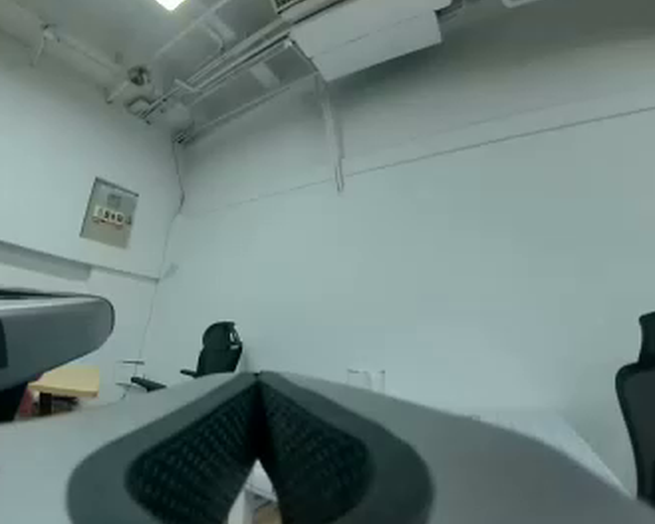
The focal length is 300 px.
Input: Tell me the distance from the camera to the point at (110,257). Answer in m. Reply in plain English.
Output: The photo places the point at (110,257) at a depth of 1.95 m.
Input: Tell me the distance from the camera to the point at (76,36). Answer in m. Reply in plain English.
Output: The photo places the point at (76,36) at a depth of 1.36 m.
Input: Tell me the distance from the camera to the point at (147,274). Answer in m. Reply in plain English.
Output: The photo places the point at (147,274) at a depth of 2.23 m.
Input: Tell me the distance from the camera to the point at (439,171). Answer in m. Reply in plain English.
Output: The photo places the point at (439,171) at a depth of 1.62 m.
Input: Tell me the distance from the camera to the point at (171,8). Answer in m. Reply in plain English.
Output: The photo places the point at (171,8) at a depth of 1.14 m.
